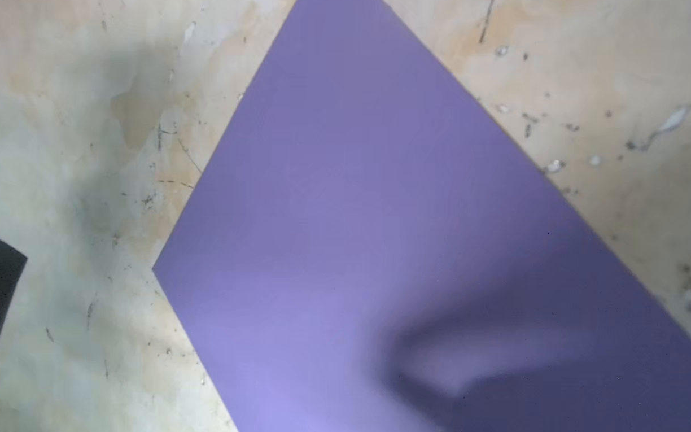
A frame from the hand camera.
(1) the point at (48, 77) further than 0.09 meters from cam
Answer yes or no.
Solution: yes
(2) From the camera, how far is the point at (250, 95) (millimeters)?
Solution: 135 millimeters
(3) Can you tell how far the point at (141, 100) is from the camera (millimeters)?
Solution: 173 millimeters
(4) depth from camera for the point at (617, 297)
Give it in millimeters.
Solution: 78 millimeters
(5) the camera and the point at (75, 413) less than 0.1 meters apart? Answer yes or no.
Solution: no
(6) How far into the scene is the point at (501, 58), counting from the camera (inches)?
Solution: 3.5 inches
